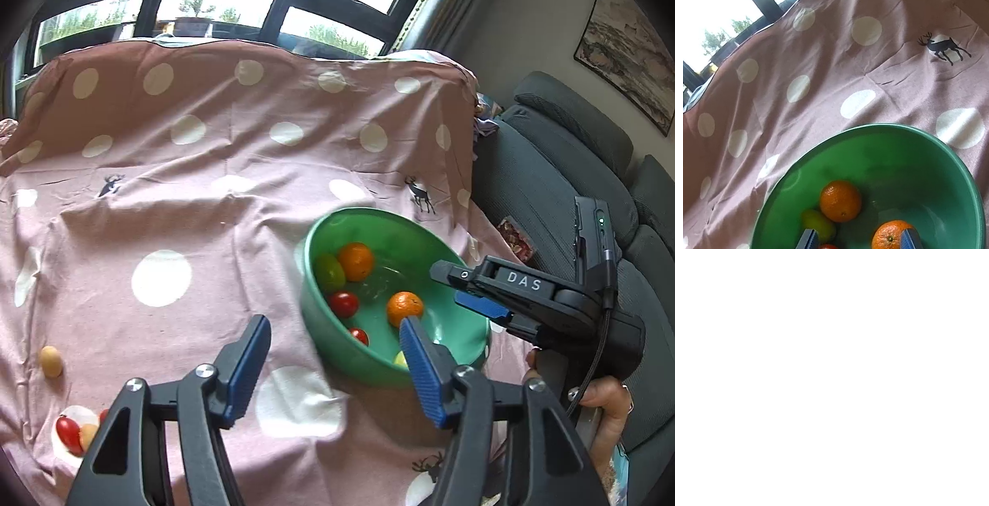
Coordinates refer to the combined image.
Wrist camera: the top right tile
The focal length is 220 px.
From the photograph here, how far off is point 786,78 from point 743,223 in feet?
1.115

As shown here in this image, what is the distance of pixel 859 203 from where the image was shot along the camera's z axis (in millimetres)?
214

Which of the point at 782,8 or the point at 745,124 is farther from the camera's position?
the point at 782,8

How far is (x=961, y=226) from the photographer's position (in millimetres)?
134

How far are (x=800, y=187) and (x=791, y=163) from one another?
13.1 centimetres

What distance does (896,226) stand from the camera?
0.521 ft

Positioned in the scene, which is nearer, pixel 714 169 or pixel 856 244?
pixel 856 244

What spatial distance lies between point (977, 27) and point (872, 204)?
385 mm

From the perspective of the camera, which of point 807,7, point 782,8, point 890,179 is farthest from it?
point 782,8

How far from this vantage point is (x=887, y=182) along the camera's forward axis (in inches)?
8.78

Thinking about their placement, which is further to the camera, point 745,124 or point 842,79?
point 745,124

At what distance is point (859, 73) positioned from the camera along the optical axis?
0.441m

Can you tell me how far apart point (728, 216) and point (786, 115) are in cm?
24.0

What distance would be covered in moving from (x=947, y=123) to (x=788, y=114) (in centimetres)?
32.9

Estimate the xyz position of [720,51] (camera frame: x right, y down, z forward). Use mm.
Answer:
(-703, -483, 1151)

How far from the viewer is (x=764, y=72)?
1.780ft

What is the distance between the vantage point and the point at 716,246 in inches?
12.71

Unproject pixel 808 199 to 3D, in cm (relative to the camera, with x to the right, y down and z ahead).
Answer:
(-3.3, 8.3, 23.6)

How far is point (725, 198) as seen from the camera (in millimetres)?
397

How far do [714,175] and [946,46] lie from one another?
63.4 cm

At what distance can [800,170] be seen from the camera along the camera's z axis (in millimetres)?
229

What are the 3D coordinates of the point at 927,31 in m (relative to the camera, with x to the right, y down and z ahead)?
(0.174, -0.199, 0.387)

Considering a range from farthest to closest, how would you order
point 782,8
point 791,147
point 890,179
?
point 782,8
point 791,147
point 890,179
